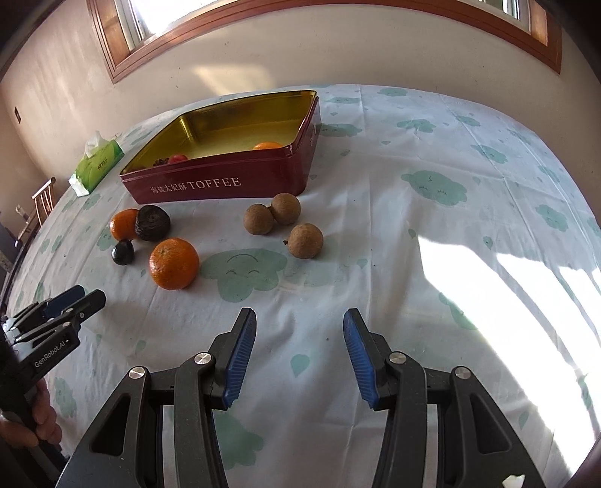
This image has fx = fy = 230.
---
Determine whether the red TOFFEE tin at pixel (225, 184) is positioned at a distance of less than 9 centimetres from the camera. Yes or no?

No.

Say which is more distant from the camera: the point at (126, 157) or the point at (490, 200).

The point at (126, 157).

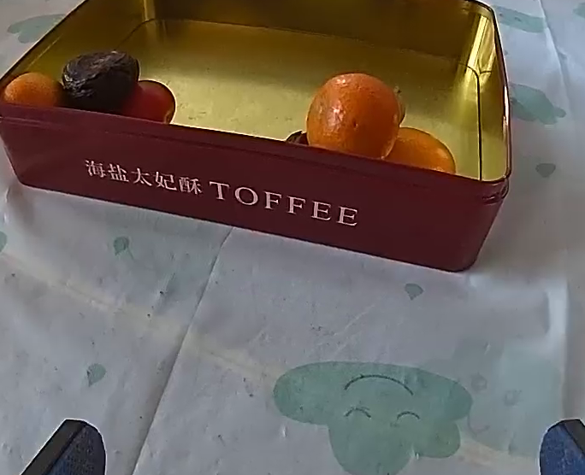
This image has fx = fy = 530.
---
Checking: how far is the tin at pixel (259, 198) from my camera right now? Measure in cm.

21.2 centimetres.

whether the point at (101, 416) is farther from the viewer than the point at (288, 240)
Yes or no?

No.

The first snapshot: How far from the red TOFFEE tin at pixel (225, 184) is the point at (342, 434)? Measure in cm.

21.7 centimetres.

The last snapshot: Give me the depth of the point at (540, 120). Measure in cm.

29.2 centimetres.

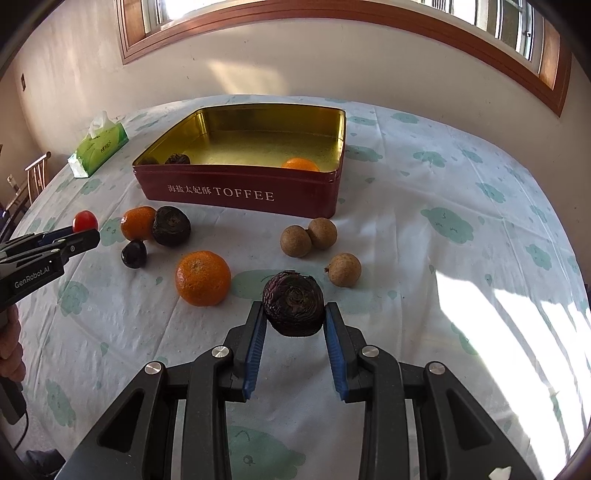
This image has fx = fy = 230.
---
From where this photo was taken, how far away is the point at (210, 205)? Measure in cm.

22.4 centimetres.

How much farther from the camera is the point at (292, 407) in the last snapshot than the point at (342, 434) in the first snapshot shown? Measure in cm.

2.1 centimetres.

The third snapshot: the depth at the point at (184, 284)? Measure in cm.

14.0 centimetres.

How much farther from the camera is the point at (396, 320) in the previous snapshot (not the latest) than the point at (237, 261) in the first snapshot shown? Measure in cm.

2.6 centimetres.

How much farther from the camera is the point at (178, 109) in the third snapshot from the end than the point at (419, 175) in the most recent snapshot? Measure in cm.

23.5 centimetres.

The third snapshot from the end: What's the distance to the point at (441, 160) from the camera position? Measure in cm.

21.2 centimetres.

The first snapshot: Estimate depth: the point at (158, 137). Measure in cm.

27.0 centimetres.

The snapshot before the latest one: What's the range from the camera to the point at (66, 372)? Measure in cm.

18.2 centimetres.

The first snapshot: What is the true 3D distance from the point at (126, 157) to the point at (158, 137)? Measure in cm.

22.3 centimetres.

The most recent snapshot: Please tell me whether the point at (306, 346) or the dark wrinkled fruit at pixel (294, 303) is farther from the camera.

The point at (306, 346).

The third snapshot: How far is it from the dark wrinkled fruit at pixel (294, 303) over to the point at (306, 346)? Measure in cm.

5.0 centimetres.

